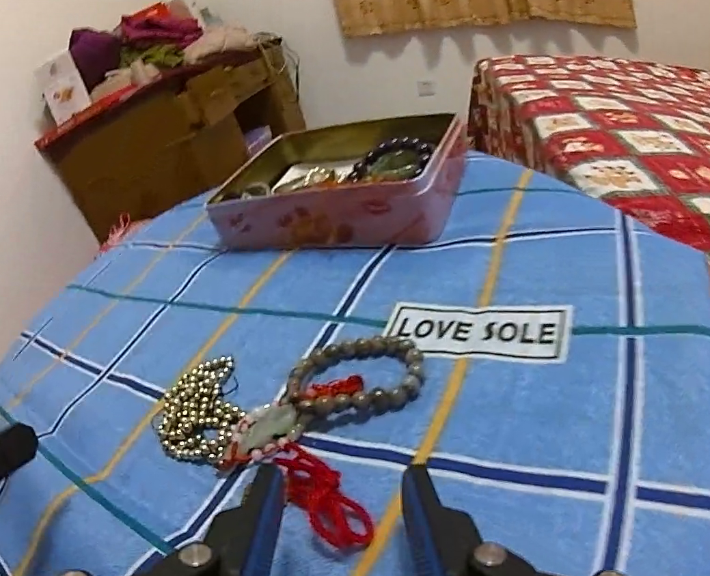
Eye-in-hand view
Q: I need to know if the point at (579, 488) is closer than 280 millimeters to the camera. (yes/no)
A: yes
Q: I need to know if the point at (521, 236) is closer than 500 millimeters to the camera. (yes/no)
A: yes
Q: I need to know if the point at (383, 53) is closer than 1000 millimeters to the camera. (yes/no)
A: no
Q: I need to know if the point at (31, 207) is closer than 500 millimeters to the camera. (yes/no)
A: no
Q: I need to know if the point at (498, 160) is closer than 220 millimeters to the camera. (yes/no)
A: no
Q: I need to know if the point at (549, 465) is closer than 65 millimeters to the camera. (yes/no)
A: no
